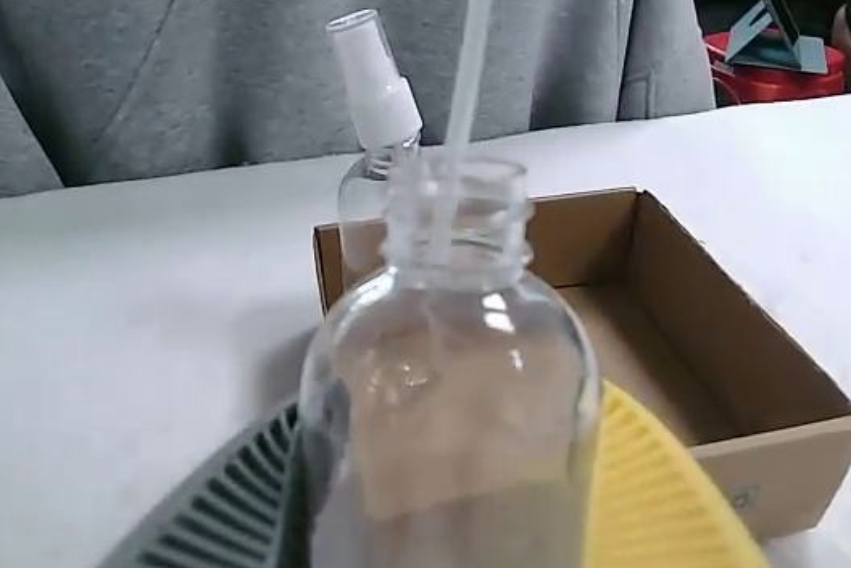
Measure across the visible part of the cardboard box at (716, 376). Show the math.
True size ≈ 16.4 cm
Edges: (547, 199), (831, 496)
Apparent size = sqrt((831 - 547)^2 + (496 - 199)^2) = 411 px
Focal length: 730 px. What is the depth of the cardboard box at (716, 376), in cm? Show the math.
Distance = focal length * true size / apparent size = 730 * 16.4 / 411 = 29.1 cm
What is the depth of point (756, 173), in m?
0.462
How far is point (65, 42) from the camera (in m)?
0.418
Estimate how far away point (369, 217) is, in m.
0.251
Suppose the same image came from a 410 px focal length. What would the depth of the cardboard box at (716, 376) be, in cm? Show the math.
Distance = focal length * true size / apparent size = 410 * 16.4 / 411 = 16.4 cm
